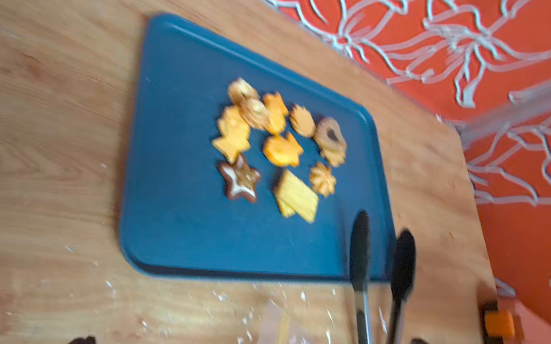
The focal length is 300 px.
the depth at the spot at (137, 84)? (in centimeters)
Answer: 29.8cm
the depth at the spot at (354, 294)? (in centimeters)
Answer: 36.8cm
the depth at the spot at (319, 31)? (in centimeters)
Answer: 56.9cm
the depth at the spot at (375, 65)? (in centimeters)
Answer: 64.6cm
the depth at the spot at (389, 329)? (in centimeters)
Answer: 39.5cm
the depth at the spot at (25, 158)? (in centimeters)
Answer: 21.9cm
depth of the spot at (20, 142)
(in centimeters)
Answer: 22.1cm
